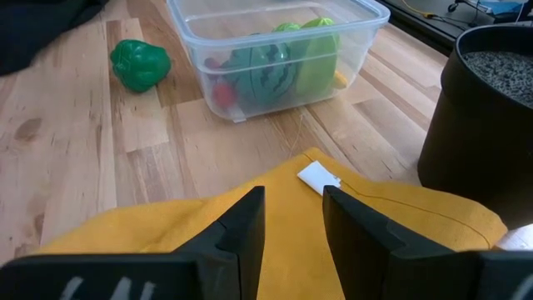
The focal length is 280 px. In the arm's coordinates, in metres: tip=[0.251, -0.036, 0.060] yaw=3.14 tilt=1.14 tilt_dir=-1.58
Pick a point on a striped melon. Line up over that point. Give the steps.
Striped melon: pixel (271, 74)
Spot straight below the gripper: (285, 268)
Offset right in the picture ~ -0.010 m
Offset up in the picture ~ 0.138 m
Picture right, in the arm's axes = (cos(yaw), sin(yaw)) = (cos(3.14), sin(3.14)) = (-1.000, 0.002)
Picture up, in the arm's axes = (-sin(yaw), cos(yaw)) = (-0.002, -1.000)
Move = offset right * picture right + offset up * picture up = -0.010 * (-1.000, 0.002) + 0.138 * (-0.002, -1.000) = (0.010, -0.138) m
Goal = tip + move = (0.251, -0.036) + (0.010, -0.138) = (0.261, -0.174) m
Distance to move = sqrt(0.010**2 + (-0.138)**2) = 0.138 m
Lined up before moving (within 0.02 m)? 0.138 >= 0.02, so no
